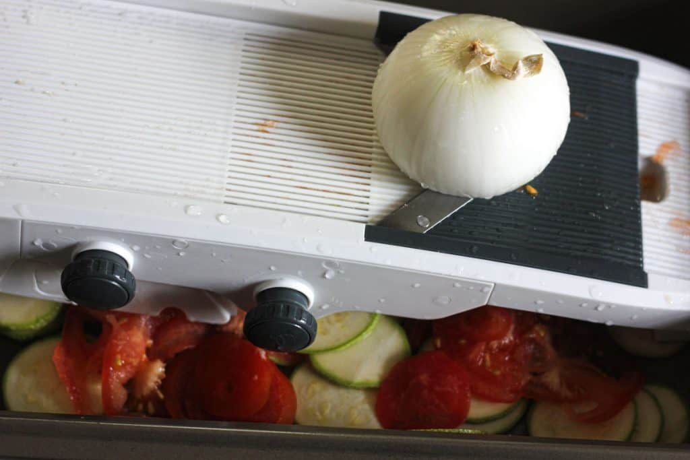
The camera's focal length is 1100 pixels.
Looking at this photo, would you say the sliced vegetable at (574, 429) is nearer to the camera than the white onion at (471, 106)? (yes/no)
No
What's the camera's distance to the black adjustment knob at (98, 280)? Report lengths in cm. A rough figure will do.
About 46 centimetres
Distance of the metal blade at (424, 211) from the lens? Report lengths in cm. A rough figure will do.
About 48 centimetres
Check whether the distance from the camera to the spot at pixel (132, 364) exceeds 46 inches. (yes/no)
No
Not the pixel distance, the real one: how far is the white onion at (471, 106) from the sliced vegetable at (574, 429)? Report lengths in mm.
About 202 millimetres
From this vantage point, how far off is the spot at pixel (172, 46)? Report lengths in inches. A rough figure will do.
About 20 inches
